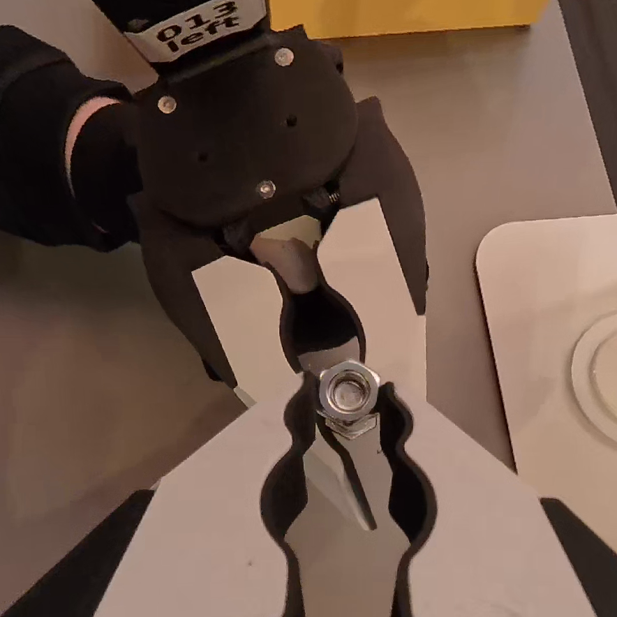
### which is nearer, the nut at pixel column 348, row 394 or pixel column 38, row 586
pixel column 38, row 586

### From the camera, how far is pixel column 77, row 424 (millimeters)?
319

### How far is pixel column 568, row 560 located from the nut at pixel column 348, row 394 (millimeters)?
78

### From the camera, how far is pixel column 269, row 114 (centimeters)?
20.0

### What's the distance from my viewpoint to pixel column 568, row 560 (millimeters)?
73

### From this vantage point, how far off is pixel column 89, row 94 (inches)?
11.9

